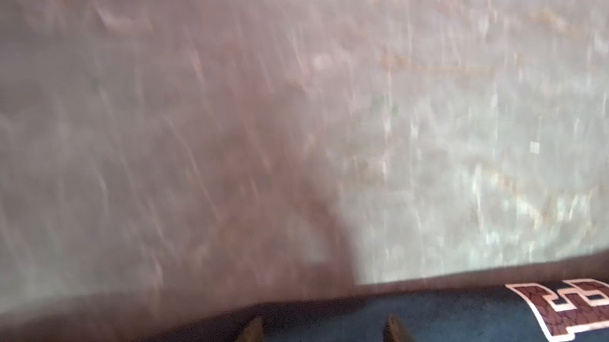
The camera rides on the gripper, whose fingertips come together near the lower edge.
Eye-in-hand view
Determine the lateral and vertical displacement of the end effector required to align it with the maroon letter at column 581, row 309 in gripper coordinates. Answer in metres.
Shift 0.118 m right and 0.025 m down.
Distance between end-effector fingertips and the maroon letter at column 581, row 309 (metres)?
0.124 m, roughly.
